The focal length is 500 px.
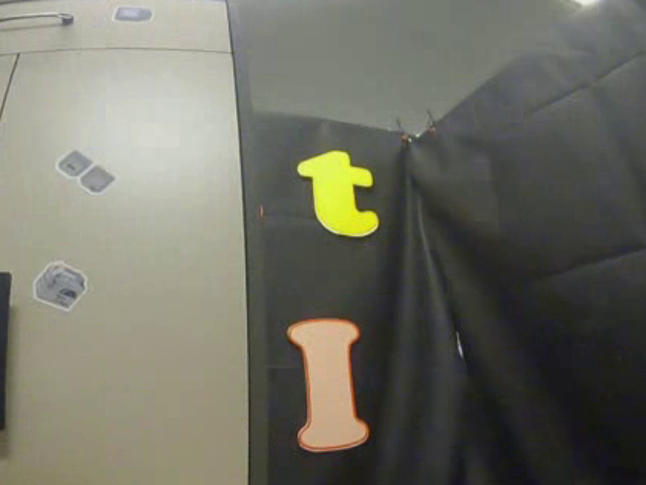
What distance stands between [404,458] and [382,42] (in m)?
1.356

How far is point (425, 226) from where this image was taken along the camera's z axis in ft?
4.050

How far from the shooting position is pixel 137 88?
506 millimetres

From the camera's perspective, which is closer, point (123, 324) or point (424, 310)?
point (123, 324)

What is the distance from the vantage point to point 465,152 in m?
1.125

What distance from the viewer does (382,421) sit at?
103.8 cm

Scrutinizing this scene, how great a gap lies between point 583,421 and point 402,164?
86.5cm

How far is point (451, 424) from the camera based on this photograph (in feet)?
3.147

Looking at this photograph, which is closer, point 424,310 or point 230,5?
point 230,5

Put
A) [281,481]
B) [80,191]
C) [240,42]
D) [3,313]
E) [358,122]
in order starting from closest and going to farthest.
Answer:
[3,313]
[80,191]
[240,42]
[281,481]
[358,122]

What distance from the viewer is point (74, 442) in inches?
13.14

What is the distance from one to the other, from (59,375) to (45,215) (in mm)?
173

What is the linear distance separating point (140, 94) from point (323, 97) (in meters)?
0.987

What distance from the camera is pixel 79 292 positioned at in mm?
389

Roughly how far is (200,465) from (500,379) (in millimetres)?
707

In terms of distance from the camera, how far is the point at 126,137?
0.472 m

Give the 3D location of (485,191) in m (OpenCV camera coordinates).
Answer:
(0.358, -0.142, 1.039)

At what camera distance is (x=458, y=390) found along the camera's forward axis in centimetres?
99.8

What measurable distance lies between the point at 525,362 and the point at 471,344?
0.140 m

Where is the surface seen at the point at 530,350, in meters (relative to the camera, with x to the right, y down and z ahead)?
(0.404, 0.199, 0.865)

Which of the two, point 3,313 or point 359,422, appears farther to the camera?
point 359,422

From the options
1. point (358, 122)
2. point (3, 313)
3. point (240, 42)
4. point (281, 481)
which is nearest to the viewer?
point (3, 313)

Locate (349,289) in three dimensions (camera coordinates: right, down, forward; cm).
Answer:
(6.3, 12.3, 117.0)
